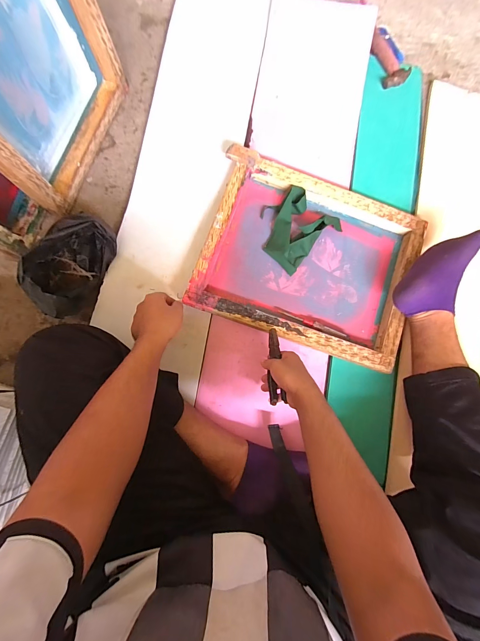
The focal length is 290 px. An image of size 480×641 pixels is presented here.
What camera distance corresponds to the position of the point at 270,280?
654 mm

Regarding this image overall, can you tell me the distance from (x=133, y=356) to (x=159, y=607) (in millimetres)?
289

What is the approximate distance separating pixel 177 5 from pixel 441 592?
1.255m

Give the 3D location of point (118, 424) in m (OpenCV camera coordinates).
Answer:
(-0.157, 0.134, 0.376)

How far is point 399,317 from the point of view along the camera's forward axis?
63.3 centimetres

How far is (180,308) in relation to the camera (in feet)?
1.794

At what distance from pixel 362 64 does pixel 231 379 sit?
0.836m

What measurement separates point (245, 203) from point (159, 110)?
0.975ft

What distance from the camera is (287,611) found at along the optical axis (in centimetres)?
27.6

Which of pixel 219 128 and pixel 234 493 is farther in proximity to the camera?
pixel 219 128

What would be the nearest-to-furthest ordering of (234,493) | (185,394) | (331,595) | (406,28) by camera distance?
(331,595) → (234,493) → (185,394) → (406,28)

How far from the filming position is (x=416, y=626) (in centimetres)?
26.5

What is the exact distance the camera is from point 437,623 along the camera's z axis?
0.869ft

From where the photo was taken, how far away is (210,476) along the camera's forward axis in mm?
510

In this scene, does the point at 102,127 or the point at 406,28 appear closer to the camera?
the point at 102,127

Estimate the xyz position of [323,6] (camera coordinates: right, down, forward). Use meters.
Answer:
(0.208, -0.784, 0.725)

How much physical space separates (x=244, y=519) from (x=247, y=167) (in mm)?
693

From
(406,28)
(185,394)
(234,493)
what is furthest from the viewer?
(406,28)

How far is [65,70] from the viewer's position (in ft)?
1.801

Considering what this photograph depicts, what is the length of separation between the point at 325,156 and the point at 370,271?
0.999 ft

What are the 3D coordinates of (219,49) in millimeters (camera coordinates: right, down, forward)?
(-51, -662, 711)

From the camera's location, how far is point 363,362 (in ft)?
2.012

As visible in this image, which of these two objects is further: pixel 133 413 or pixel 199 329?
pixel 199 329
